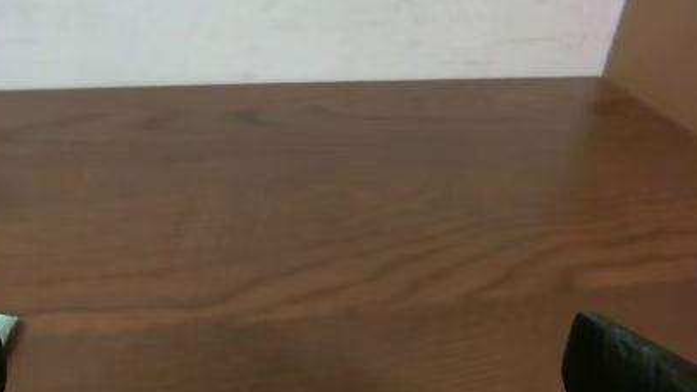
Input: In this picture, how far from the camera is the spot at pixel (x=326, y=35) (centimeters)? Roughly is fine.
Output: 59 cm.
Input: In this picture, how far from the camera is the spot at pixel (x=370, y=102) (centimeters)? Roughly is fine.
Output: 60 cm.
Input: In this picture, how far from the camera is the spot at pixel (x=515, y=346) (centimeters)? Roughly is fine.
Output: 34 cm.
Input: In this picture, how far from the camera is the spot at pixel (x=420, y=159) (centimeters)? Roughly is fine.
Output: 51 cm.
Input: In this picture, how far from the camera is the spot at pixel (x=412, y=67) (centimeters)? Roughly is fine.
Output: 64 cm.
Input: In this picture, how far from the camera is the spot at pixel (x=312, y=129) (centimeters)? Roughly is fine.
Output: 53 cm.
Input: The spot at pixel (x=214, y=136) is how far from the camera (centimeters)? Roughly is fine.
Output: 50 cm.
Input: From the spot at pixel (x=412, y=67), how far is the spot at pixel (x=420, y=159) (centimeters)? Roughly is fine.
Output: 17 cm.
